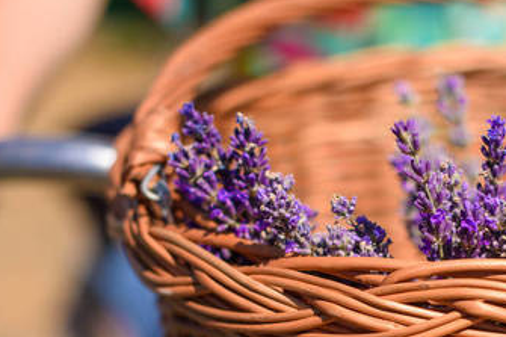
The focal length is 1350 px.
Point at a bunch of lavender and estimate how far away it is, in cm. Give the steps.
Position in the image: (256, 192)
Opposite edges: (172, 144), (387, 254)
Size in pixels = √((387 - 172)² + (254 - 144)²) = 242 px
True size ≈ 11.1 cm
Depth = focal length · true size / size in pixels = 1350 · 11.1 / 242 = 61.9 cm
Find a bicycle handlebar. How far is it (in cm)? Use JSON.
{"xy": [30, 160], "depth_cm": 78.2}
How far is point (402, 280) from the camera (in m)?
0.576
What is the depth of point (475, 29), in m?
1.052
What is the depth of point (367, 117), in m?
0.891
